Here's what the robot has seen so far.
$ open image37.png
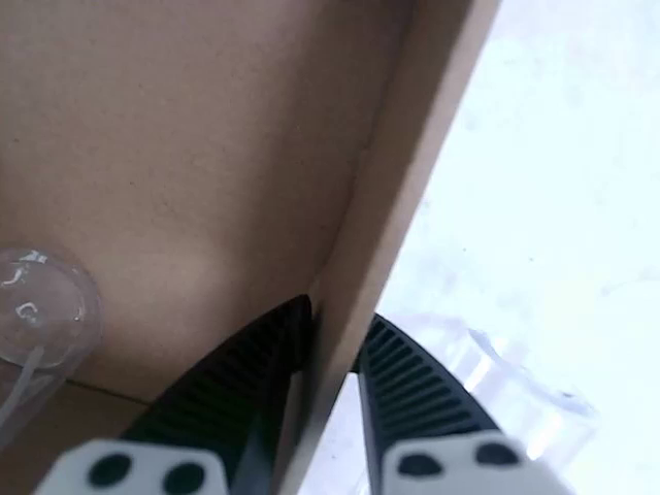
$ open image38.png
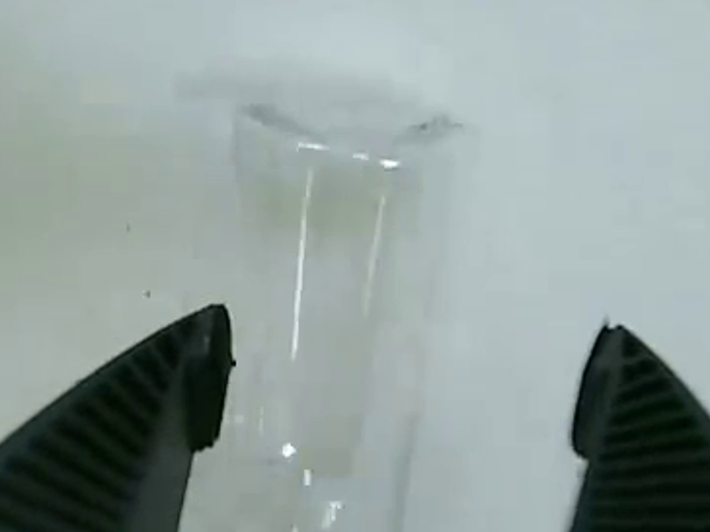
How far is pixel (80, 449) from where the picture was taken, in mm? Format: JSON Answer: {"result_mm": 100}
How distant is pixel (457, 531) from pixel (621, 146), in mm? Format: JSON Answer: {"result_mm": 95}
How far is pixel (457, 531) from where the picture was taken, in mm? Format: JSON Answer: {"result_mm": 207}
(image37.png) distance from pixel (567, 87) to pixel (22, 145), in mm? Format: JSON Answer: {"result_mm": 162}
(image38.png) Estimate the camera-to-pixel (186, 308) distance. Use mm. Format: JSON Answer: {"result_mm": 180}
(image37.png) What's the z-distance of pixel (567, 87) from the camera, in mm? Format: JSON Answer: {"result_mm": 141}
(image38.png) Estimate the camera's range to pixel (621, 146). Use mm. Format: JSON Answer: {"result_mm": 169}
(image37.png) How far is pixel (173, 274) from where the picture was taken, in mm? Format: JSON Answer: {"result_mm": 150}
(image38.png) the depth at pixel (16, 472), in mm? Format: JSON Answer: {"result_mm": 95}
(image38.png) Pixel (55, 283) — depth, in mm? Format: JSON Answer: {"result_mm": 176}
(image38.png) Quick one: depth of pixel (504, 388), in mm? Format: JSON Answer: {"result_mm": 192}
